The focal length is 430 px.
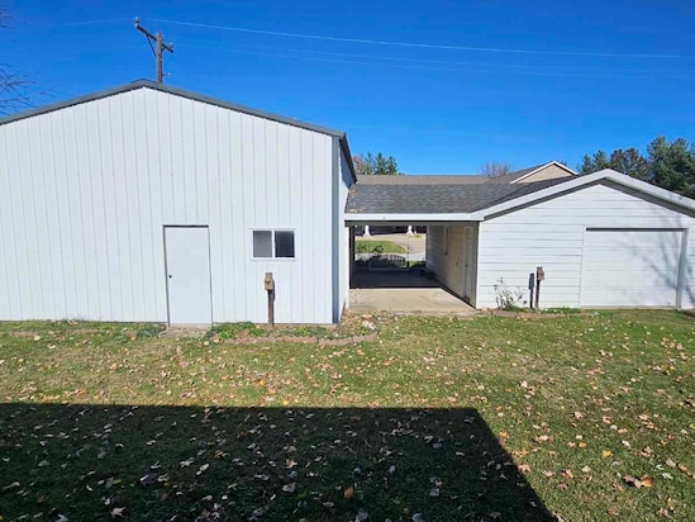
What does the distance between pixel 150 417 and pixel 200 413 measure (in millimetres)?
534

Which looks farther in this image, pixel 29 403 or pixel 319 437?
pixel 29 403

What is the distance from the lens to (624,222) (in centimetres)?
1030

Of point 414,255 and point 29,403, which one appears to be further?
point 414,255

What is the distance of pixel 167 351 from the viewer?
23.4 feet

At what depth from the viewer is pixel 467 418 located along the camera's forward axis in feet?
15.6

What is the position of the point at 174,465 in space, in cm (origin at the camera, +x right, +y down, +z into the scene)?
(-153, 181, 387)

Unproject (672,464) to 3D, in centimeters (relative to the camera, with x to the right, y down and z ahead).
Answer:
(289, 180, 378)

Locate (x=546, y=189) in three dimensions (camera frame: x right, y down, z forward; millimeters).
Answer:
(4719, -1693, 10131)

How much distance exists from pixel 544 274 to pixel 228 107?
808 cm

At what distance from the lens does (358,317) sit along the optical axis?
9.56 metres

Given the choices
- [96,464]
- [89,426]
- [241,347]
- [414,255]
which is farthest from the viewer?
[414,255]

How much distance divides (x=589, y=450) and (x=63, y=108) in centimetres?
998

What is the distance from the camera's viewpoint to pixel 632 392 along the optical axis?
5.43 m

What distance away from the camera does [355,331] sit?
8.19 metres

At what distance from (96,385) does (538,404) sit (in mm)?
5587

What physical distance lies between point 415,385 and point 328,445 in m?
1.86

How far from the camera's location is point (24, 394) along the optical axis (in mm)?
5455

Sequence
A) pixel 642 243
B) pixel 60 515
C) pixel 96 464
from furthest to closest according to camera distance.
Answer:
pixel 642 243 > pixel 96 464 > pixel 60 515

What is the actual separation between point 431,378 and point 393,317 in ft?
12.2

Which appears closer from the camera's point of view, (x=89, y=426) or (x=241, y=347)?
(x=89, y=426)

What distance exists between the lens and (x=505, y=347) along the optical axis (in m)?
7.41

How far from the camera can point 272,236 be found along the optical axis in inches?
336
